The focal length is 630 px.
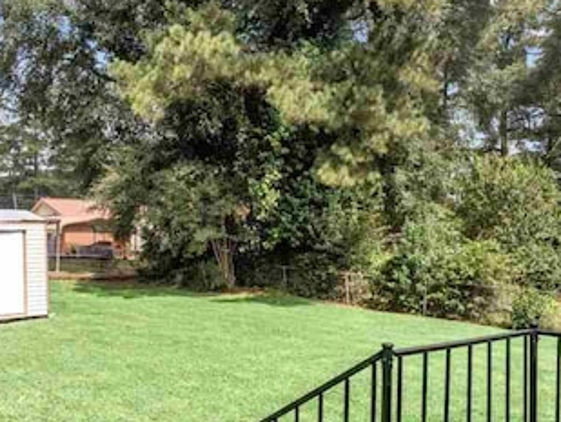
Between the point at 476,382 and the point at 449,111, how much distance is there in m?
13.8

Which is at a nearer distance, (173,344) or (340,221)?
(173,344)

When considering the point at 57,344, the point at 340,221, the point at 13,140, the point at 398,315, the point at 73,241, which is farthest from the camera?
the point at 13,140

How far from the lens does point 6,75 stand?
57.4ft

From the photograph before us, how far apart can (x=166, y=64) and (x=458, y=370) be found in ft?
27.5

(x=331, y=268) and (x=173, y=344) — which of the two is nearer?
(x=173, y=344)

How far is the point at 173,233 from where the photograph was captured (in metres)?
14.9

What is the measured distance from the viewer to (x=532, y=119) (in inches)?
954

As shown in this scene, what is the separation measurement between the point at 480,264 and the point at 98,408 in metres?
8.60

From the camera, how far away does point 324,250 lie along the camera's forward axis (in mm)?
15230

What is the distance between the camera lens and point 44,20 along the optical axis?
53.4 feet

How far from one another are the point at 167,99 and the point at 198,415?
9.12 m

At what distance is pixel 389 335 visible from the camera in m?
9.98

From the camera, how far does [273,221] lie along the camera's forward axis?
1520 centimetres

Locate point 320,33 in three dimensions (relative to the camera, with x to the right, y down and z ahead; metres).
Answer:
(0.94, -4.38, 16.22)

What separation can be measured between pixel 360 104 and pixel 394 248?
311cm

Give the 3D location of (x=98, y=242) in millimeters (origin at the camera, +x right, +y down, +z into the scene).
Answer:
(-9482, 1675, 31952)

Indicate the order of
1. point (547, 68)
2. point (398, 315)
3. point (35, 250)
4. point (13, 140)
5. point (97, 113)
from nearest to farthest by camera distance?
point (35, 250), point (398, 315), point (97, 113), point (547, 68), point (13, 140)

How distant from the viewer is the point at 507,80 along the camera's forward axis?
21.9 m

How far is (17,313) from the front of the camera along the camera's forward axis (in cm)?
1013

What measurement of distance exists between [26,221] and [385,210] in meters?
8.84

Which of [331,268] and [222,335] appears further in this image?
[331,268]

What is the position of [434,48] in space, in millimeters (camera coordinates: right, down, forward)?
(3168, -3354, 13785)
